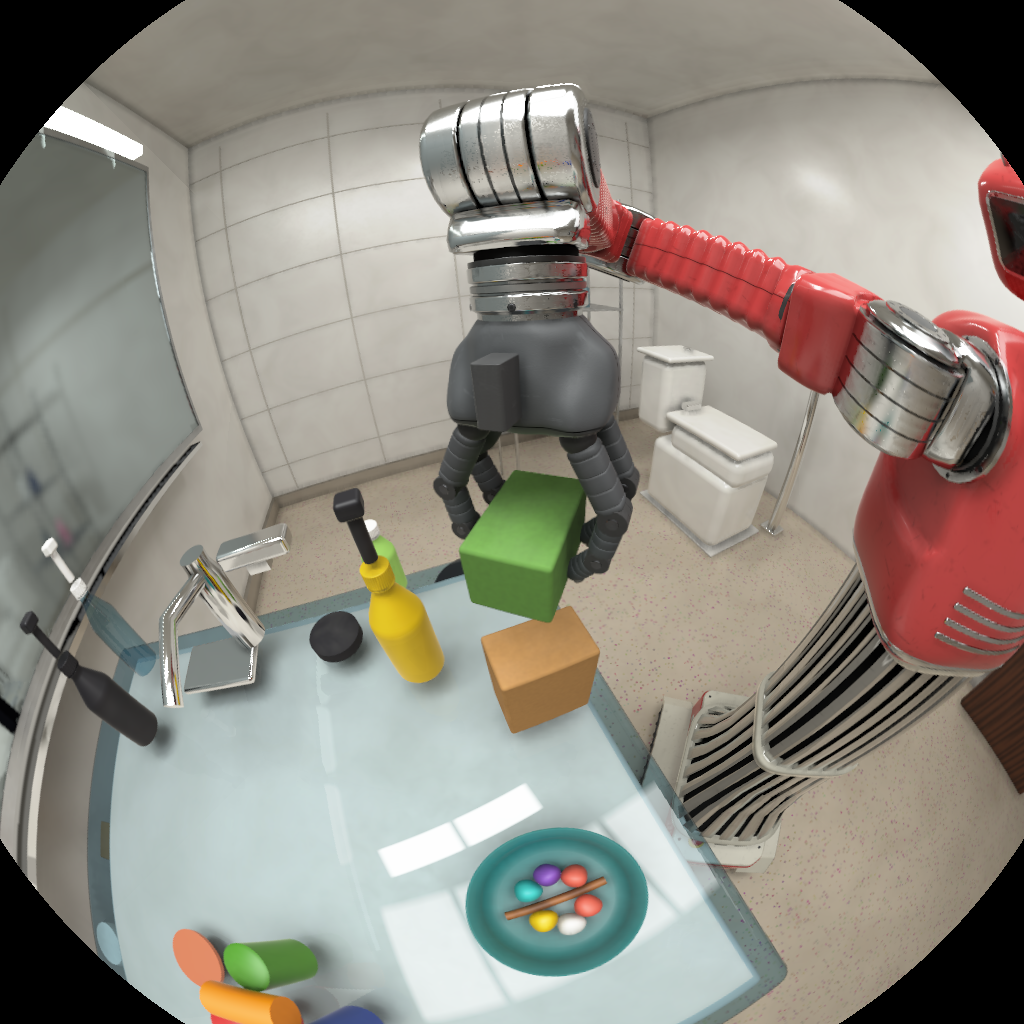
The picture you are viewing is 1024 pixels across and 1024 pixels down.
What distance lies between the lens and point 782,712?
428mm

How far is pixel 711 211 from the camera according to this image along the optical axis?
158.1cm

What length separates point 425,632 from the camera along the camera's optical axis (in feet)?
1.29

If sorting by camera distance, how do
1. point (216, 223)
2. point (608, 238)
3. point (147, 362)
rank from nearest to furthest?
1. point (608, 238)
2. point (147, 362)
3. point (216, 223)

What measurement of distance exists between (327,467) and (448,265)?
1586 millimetres

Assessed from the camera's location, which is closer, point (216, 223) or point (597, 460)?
point (597, 460)

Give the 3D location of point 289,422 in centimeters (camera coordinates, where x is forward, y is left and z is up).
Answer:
(207.2, 147.6, 59.4)

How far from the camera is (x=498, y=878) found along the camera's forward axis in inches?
8.83

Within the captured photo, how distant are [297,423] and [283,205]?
144.4 centimetres

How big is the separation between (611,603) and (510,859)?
52.96 inches

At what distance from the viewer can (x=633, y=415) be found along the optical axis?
9.936 feet

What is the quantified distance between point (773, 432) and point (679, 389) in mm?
799

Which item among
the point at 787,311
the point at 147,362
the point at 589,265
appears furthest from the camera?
the point at 147,362

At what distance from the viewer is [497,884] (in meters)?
0.22

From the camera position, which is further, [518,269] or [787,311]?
[787,311]

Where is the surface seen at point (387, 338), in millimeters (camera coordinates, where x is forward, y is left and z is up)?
(2038, 783, 1092)

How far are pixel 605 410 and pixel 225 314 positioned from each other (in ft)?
8.27

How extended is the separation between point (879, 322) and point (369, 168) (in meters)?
2.50

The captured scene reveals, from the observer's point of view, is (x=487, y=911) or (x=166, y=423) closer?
(x=487, y=911)

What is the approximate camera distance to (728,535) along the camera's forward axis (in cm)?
169.4

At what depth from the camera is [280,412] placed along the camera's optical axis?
2.01m

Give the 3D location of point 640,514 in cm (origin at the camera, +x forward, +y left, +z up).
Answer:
(198.2, -72.5, -1.4)

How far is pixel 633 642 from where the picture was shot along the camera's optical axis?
1.34 meters
